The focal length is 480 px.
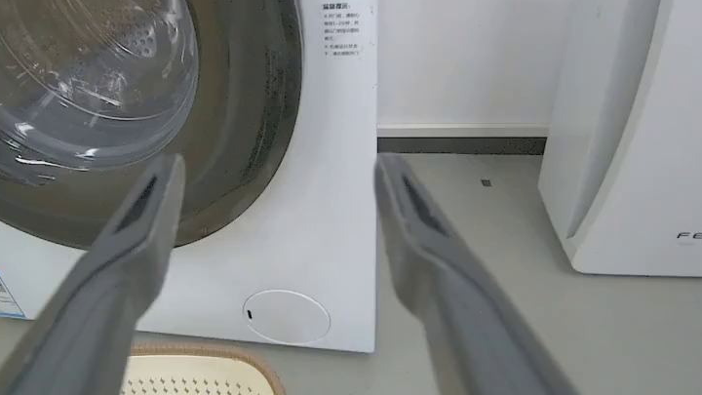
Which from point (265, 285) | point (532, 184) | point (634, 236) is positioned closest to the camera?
point (265, 285)

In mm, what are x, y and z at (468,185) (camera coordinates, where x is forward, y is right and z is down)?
(986, 225, -27)

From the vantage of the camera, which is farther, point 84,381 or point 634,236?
point 634,236

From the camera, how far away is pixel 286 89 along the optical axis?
0.39 meters

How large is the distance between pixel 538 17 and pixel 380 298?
21.89 inches

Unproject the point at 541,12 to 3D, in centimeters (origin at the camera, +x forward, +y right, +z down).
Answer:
(86.3, 33.0, -32.4)

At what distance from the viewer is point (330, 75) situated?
0.42 metres

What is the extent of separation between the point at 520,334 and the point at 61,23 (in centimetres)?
52.0

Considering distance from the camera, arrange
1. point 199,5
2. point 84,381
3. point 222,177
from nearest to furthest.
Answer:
point 84,381 < point 199,5 < point 222,177

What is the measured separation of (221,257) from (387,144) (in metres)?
0.55

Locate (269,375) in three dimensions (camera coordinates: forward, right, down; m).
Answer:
(0.499, -0.082, 0.177)

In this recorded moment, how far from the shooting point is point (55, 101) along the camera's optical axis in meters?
0.50

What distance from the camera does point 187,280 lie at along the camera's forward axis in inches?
23.72

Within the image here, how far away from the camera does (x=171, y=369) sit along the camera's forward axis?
1.765ft

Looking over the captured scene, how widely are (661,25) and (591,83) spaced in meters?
0.14

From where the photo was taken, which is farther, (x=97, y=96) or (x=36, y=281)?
(x=36, y=281)

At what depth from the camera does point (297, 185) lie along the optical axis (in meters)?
0.50

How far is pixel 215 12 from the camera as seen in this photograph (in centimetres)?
36.1

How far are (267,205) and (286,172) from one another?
0.167 feet

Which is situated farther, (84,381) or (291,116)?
(291,116)

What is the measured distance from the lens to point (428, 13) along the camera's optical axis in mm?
869

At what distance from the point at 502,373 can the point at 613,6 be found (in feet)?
2.13

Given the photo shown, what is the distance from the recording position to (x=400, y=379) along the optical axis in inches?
26.59
